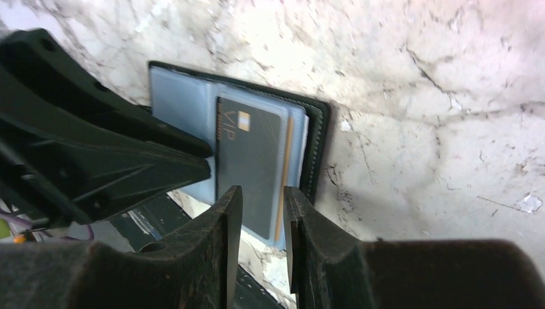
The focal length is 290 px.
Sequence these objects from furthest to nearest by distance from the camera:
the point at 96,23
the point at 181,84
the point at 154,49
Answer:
the point at 96,23
the point at 154,49
the point at 181,84

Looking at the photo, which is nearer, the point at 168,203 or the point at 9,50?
the point at 9,50

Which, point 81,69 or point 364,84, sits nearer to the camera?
point 364,84

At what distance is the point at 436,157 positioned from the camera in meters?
0.128

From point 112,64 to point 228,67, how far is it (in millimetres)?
152

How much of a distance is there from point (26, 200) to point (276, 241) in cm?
14.4

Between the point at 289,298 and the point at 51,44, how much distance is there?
0.224m

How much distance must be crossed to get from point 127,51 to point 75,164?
129 mm

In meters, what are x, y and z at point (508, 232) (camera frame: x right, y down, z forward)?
(0.100, 0.033, 0.119)

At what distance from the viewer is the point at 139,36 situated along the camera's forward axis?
0.768 ft

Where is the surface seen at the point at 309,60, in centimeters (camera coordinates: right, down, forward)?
(2.0, -5.0, 15.2)

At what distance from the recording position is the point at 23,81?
159 millimetres

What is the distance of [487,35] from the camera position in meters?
0.106

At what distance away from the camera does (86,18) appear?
0.276 meters

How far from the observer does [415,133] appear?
0.428 feet

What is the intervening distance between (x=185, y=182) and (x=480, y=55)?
0.170 m

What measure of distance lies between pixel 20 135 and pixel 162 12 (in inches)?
4.92

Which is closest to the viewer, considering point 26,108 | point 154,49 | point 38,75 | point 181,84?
point 26,108

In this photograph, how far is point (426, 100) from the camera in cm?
12.4

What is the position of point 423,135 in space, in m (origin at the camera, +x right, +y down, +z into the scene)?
(0.069, -0.008, 0.129)

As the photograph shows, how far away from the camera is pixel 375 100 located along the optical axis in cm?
13.7

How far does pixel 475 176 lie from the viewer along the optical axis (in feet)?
0.396
